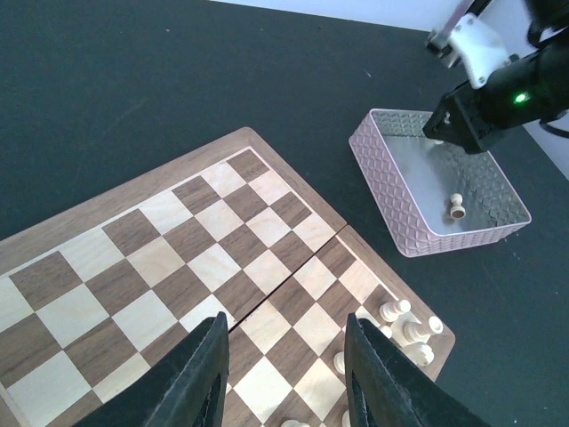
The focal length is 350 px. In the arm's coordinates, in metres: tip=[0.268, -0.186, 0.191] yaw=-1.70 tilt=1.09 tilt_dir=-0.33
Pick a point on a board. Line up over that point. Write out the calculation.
Board: pixel (285, 346)
Spot straight below the gripper: (194, 406)
Gap right in the image ≈ 0.056 m
Gap up in the image ≈ 0.040 m
Image right, in the arm's axes = (cos(yaw), sin(yaw)) = (cos(-1.70), sin(-1.70)) = (-0.129, -0.992)
Image up, in the arm's axes = (-sin(yaw), cos(yaw)) = (0.992, -0.129)
Move = gap right × image right + gap up × image up = 0.056 × (-0.129, -0.992) + 0.040 × (0.992, -0.129) = (0.032, -0.061) m
New position = tip + move = (0.268, -0.186) + (0.032, -0.061) = (0.300, -0.247) m
Distance to move = √(0.032² + (-0.061)²) = 0.069 m
Lined up already (within 0.02 m)? 0.069 ≥ 0.02, so no
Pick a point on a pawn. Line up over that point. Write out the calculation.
Pawn: pixel (389, 311)
Spot straight below the gripper: (194, 406)
Gap right in the image ≈ 0.144 m
Gap up in the image ≈ 0.073 m
Image right, in the arm's axes = (cos(yaw), sin(yaw)) = (cos(-1.70), sin(-1.70)) = (-0.129, -0.992)
Image up, in the arm's axes = (-sin(yaw), cos(yaw)) = (0.992, -0.129)
Move = gap right × image right + gap up × image up = 0.144 × (-0.129, -0.992) + 0.073 × (0.992, -0.129) = (0.054, -0.152) m
New position = tip + move = (0.268, -0.186) + (0.054, -0.152) = (0.322, -0.338) m
Distance to move = √(0.054² + (-0.152)²) = 0.161 m
Lined up already (within 0.02 m)? 0.161 ≥ 0.02, so no
